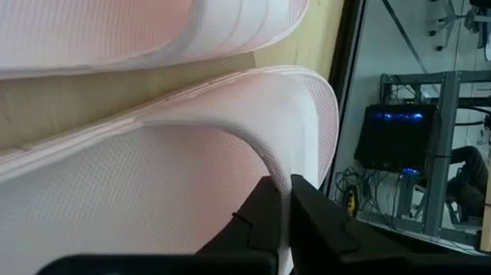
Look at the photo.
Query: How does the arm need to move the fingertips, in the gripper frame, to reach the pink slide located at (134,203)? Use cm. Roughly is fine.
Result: 6 cm left, 2 cm down and 2 cm forward
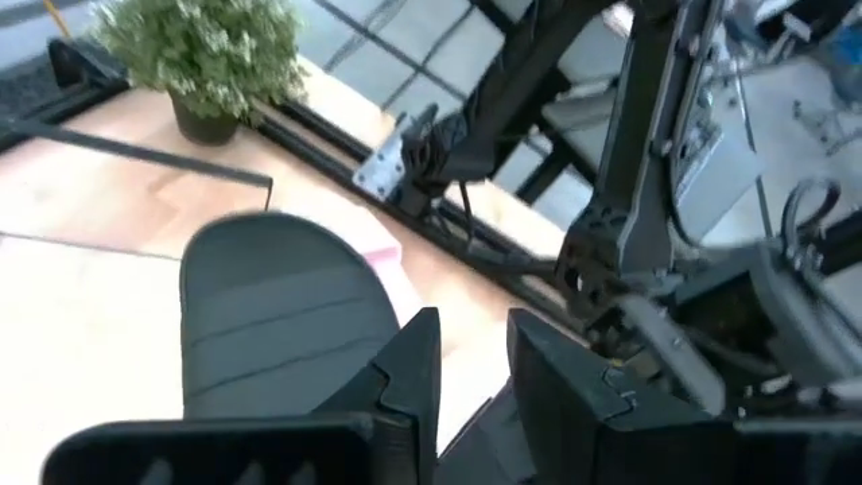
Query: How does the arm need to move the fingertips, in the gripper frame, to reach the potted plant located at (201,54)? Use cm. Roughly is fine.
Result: 22 cm left, 9 cm up and 33 cm forward
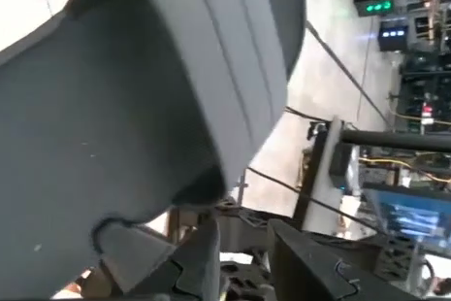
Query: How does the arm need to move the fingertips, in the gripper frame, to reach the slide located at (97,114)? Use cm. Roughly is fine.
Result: 5 cm left, 4 cm up and 2 cm forward
